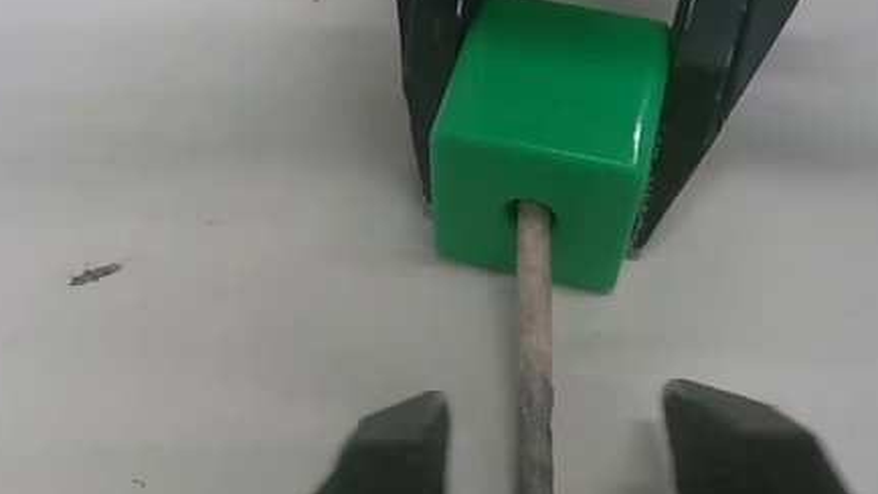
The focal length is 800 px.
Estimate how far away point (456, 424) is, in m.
0.107
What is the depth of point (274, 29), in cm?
15.1
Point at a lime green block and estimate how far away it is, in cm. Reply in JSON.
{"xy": [553, 104], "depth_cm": 10.3}
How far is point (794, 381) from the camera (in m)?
0.112
